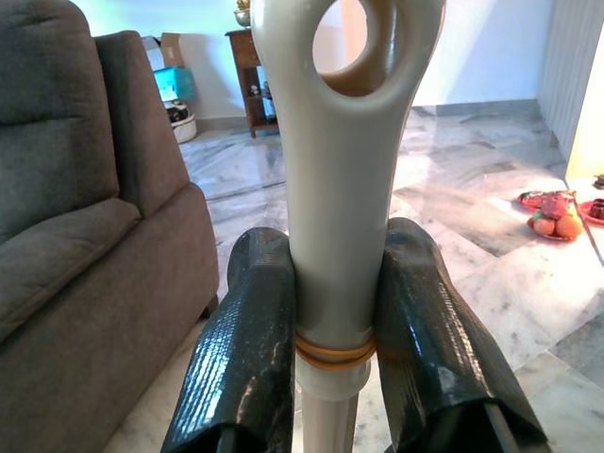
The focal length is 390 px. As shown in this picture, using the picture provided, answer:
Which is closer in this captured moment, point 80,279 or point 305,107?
point 305,107

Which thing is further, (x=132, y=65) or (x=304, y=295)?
(x=132, y=65)

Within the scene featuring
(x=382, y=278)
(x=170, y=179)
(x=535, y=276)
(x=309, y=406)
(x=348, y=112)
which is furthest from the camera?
(x=535, y=276)

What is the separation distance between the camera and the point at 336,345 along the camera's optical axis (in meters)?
0.091

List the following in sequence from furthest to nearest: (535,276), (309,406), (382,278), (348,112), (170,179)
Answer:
(535,276) > (170,179) > (309,406) > (382,278) > (348,112)

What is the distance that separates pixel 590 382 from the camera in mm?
861

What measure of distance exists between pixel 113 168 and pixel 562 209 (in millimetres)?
1336

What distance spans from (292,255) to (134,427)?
107.9 cm

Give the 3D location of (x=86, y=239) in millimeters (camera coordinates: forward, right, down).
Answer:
(768, -442, 30)

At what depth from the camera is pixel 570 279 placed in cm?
113.0

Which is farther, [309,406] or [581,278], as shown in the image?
[581,278]

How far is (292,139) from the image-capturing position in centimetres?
6.7

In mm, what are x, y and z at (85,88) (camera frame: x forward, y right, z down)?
(782, -452, -277)

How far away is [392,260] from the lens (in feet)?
0.267

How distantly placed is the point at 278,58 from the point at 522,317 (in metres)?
1.178

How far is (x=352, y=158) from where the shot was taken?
0.065 meters

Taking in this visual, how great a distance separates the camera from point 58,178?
78.9 centimetres

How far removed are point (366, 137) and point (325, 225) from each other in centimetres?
1.8

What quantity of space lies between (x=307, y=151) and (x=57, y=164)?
88.9 cm

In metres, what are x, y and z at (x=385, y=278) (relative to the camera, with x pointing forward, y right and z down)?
(0.080, 0.016, 0.011)

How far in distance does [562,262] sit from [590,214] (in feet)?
0.861

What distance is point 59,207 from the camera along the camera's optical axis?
31.51 inches

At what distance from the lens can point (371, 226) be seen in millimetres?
75
